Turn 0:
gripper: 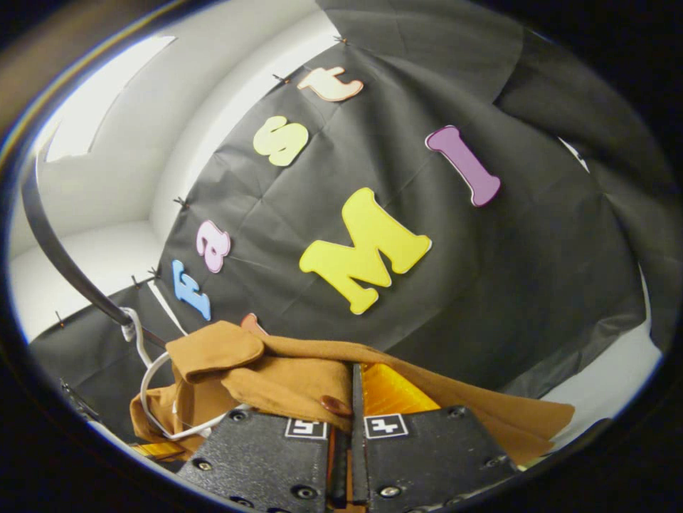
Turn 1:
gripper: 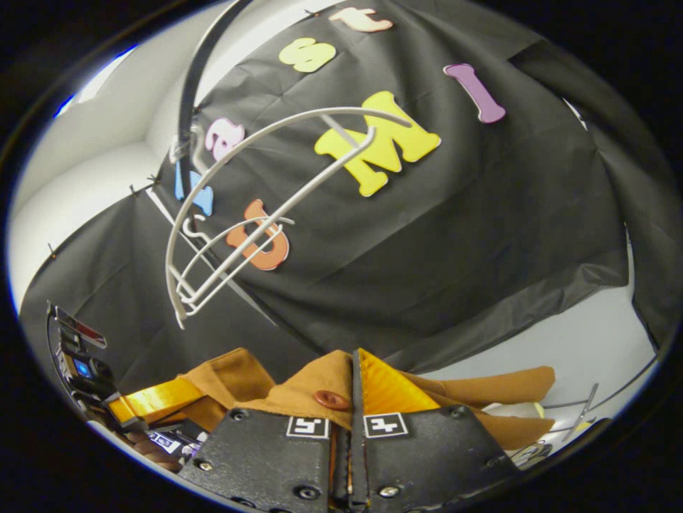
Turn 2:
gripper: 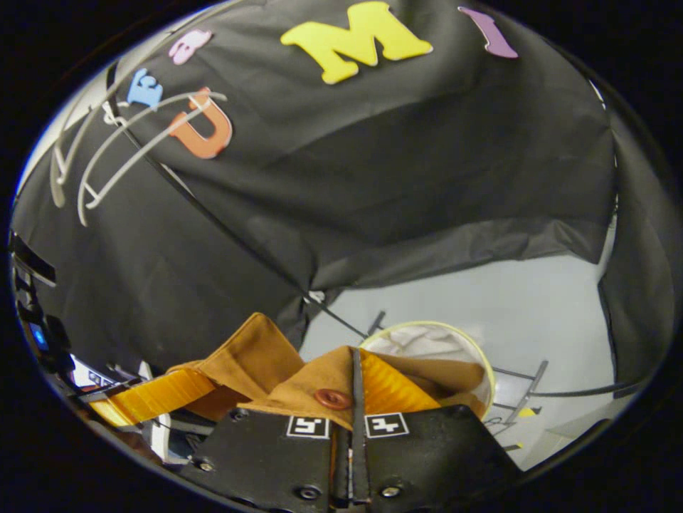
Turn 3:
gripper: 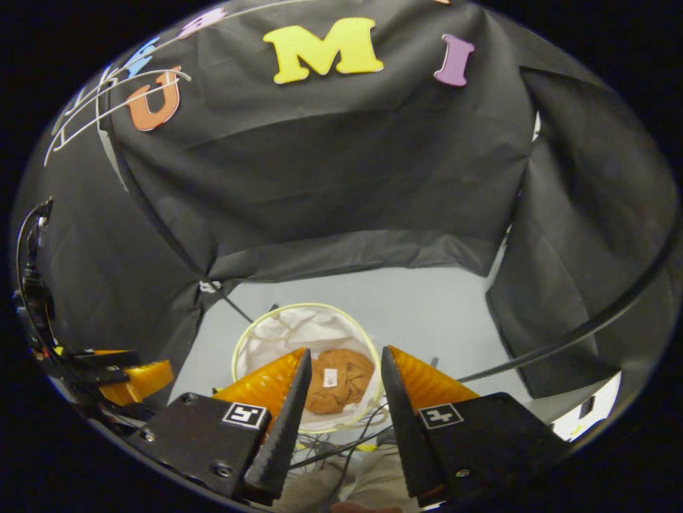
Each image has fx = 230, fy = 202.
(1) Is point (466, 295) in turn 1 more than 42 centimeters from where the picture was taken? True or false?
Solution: True
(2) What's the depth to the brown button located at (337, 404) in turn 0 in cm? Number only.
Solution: 7.6
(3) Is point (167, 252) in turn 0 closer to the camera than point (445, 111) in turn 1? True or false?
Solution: False
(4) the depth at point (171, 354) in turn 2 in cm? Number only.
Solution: 81.7
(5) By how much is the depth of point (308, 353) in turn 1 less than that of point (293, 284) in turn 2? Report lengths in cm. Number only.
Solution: 20.9
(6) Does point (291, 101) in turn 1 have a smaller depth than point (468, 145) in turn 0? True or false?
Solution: False
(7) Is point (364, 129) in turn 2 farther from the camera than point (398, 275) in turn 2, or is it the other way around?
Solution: point (398, 275) in turn 2
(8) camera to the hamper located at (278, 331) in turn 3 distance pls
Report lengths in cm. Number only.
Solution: 60.4
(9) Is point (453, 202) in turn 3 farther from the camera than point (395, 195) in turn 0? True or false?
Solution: True
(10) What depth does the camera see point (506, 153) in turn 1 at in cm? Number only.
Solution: 53.2
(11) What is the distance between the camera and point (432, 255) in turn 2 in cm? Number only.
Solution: 104.0
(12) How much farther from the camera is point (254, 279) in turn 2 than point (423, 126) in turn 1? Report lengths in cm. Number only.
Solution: 53.7
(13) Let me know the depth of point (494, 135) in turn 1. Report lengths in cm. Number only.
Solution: 51.2
